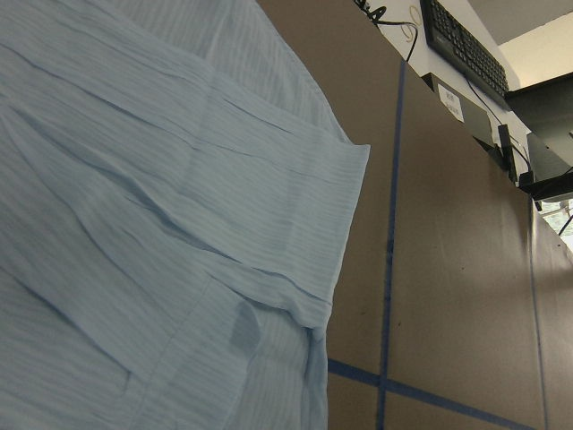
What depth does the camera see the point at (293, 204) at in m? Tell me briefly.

It's roughly 0.324 m from the lens.

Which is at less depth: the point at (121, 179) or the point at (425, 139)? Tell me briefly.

I'd say the point at (121, 179).

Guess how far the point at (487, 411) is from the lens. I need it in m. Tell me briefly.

0.478 m from the camera.

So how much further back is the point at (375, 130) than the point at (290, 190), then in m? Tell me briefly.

Close to 0.120 m.

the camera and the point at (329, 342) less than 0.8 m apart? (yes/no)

yes

